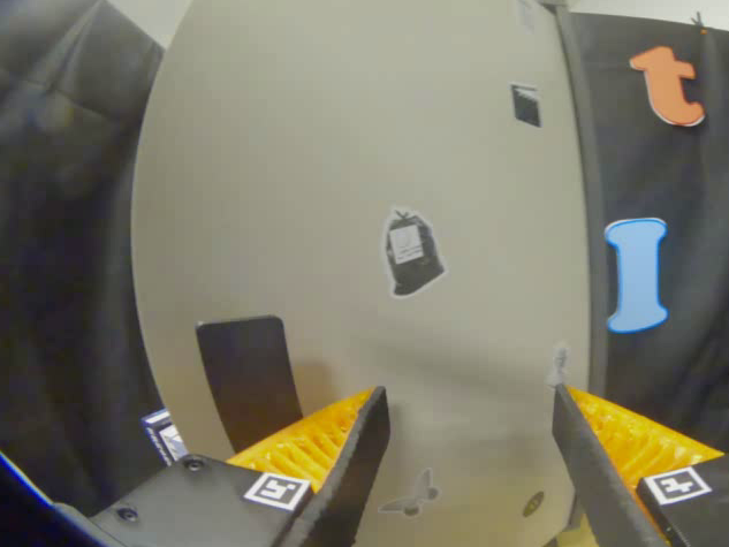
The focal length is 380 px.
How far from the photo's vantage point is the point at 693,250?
546mm

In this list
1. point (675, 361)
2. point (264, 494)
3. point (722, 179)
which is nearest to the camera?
point (264, 494)

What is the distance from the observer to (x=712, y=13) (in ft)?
1.418

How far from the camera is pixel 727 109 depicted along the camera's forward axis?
0.440 meters

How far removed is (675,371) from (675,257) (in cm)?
30.9

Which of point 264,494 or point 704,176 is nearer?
point 264,494

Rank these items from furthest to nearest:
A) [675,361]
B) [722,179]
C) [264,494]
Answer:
[675,361], [722,179], [264,494]

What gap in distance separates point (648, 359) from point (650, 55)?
78.5cm

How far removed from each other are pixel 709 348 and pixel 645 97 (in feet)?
2.188

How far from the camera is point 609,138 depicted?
0.581m

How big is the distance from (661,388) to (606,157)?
61.8 cm

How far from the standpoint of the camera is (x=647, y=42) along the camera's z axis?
19.32 inches

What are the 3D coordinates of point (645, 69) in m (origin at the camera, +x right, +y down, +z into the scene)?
(0.549, -0.494, 0.509)

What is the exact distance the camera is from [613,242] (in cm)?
61.7

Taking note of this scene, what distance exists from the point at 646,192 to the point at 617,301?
265mm

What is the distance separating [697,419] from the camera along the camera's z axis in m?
0.597

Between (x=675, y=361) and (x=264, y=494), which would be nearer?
(x=264, y=494)

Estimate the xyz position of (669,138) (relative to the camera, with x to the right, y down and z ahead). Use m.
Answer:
(0.591, -0.311, 0.524)

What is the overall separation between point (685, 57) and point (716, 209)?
0.412m

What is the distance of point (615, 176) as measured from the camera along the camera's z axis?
1.941ft

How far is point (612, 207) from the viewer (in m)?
0.607

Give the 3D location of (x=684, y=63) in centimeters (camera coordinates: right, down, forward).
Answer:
(64.3, -52.3, 46.2)

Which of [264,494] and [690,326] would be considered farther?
[690,326]
